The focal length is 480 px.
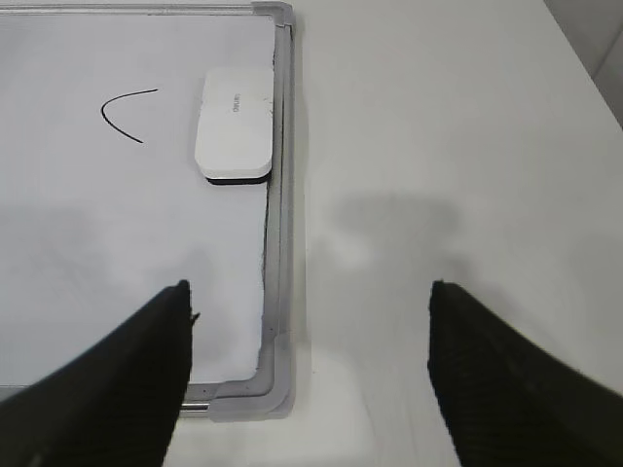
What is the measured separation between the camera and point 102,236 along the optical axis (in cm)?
35.8

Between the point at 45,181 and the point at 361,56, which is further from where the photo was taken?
the point at 361,56

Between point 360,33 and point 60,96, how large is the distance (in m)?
0.315

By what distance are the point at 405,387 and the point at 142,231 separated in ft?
0.720

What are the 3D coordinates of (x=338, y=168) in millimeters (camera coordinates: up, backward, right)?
(41, -413, 21)

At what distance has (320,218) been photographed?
380mm

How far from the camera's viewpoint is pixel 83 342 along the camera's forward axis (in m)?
0.309

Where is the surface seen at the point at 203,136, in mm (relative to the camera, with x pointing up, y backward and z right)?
(64, -390, -89)

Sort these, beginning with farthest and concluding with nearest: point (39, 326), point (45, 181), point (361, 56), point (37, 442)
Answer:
point (361, 56)
point (45, 181)
point (39, 326)
point (37, 442)

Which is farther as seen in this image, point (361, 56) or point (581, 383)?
point (361, 56)

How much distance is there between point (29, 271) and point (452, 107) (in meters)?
0.386

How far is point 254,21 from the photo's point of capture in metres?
0.538

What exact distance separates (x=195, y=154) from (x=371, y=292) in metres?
0.176

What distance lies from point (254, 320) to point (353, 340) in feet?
0.223

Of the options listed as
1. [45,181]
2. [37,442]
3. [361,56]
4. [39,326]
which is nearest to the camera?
[37,442]

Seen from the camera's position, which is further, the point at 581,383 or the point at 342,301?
the point at 342,301

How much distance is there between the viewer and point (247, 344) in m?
0.310

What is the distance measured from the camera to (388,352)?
0.317 m

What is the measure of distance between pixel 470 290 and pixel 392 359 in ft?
0.263

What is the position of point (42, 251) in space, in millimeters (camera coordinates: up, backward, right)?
(-26, -349, -197)

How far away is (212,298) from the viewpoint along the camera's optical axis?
0.330 meters

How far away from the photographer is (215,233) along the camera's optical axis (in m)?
0.364

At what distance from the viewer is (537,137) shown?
445 mm
